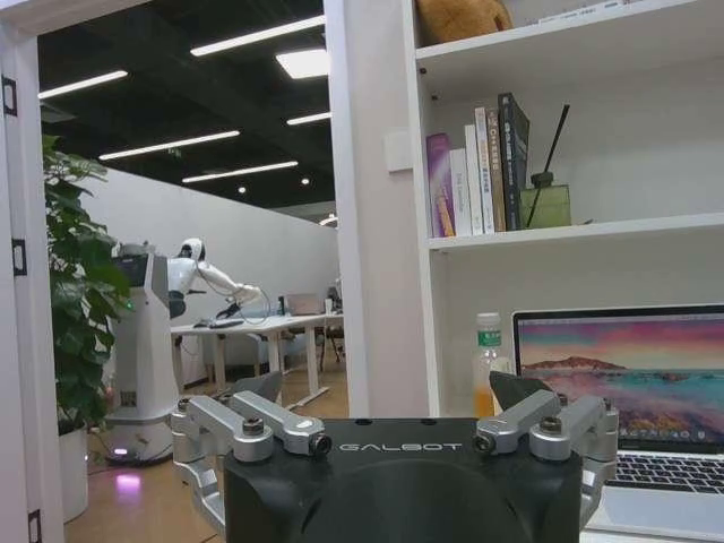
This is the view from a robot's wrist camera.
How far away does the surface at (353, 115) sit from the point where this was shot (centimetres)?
Roughly 110.1 centimetres.
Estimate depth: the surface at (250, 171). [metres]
Somewhere near 6.839 metres.
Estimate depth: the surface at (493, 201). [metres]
Maybe 0.813 metres.
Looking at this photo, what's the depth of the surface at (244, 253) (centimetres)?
Approximately 534.8 centimetres.
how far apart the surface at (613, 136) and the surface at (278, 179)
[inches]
Roughly 249.6 inches in a straight line.
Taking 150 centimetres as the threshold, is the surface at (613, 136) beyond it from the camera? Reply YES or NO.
NO
